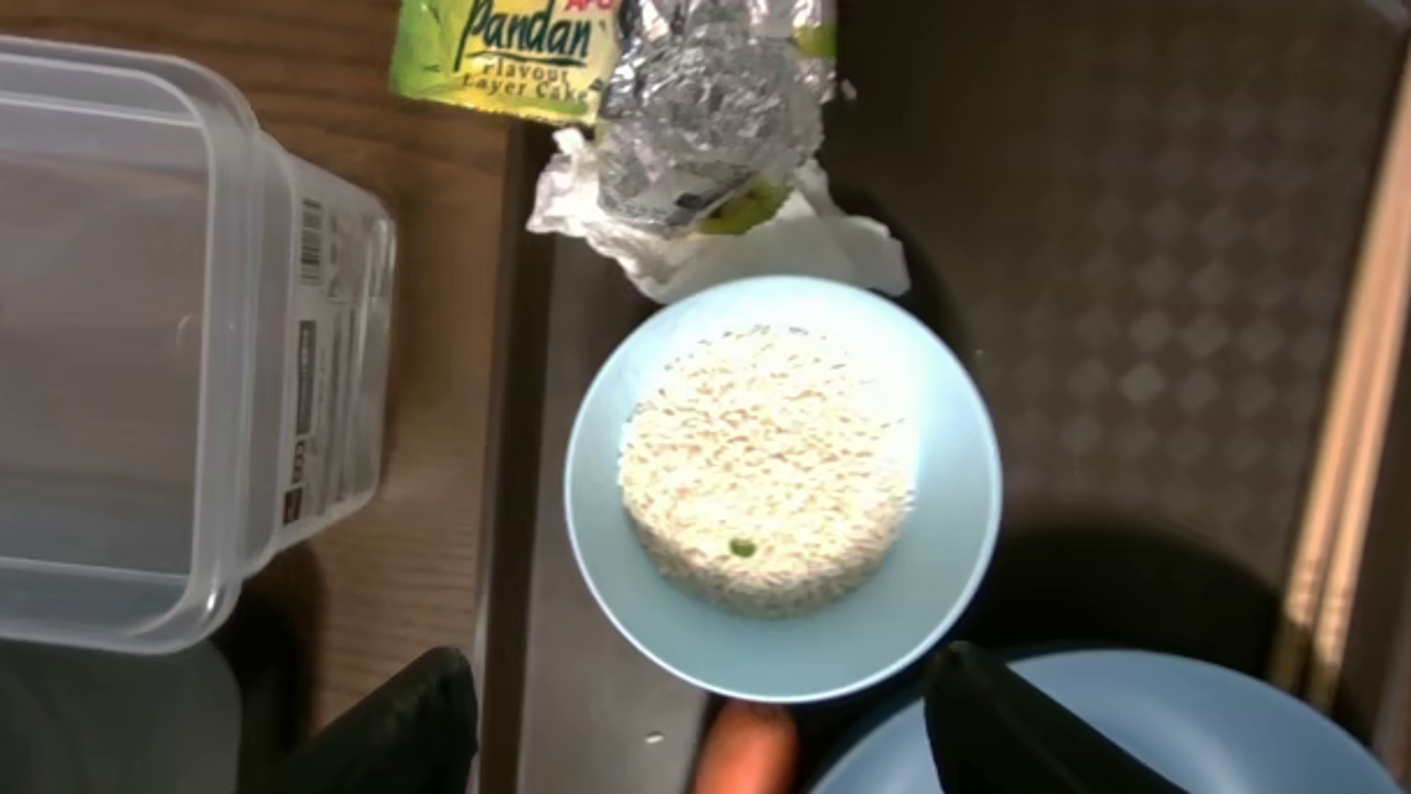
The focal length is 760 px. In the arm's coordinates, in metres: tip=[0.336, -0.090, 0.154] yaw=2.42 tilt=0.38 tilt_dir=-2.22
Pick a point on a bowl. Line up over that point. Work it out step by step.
Bowl: at (806, 658)
Where the gripper would land: (711, 494)
Gap right in the picture ≈ 0.029 m
Gap up in the picture ≈ -0.046 m
Picture right, in the arm's axes = (cos(yaw), sin(yaw)) = (cos(2.42), sin(2.42)) = (-0.751, 0.661)
Picture up, in the arm's axes = (-sin(yaw), cos(yaw)) = (-0.661, -0.751)
Move = gap right · picture right + gap up · picture up = 0.029 · (-0.751, 0.661) + (-0.046) · (-0.661, -0.751) = (0.009, 0.054) m
Target = tip + move = (0.336, -0.090) + (0.009, 0.054) = (0.345, -0.036) m
Distance to move = √(0.009² + 0.054²) = 0.055 m
Lined up already (within 0.02 m)? 0.055 ≥ 0.02, so no
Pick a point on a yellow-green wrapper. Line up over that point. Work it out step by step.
Yellow-green wrapper: at (502, 56)
Where the gripper would land: (711, 494)
Gap right in the picture ≈ -0.063 m
Gap up in the picture ≈ 0.130 m
Picture right, in the arm's axes = (cos(yaw), sin(yaw)) = (cos(2.42), sin(2.42)) = (-0.751, 0.661)
Picture up, in the arm's axes = (-sin(yaw), cos(yaw)) = (-0.661, -0.751)
Move = gap right · picture right + gap up · picture up = -0.063 · (-0.751, 0.661) + 0.130 · (-0.661, -0.751) = (-0.039, -0.139) m
Target = tip + move = (0.336, -0.090) + (-0.039, -0.139) = (0.297, -0.229) m
Distance to move = √((-0.039)² + (-0.139)²) = 0.144 m
Lined up already (within 0.02 m)? 0.144 ≥ 0.02, so no
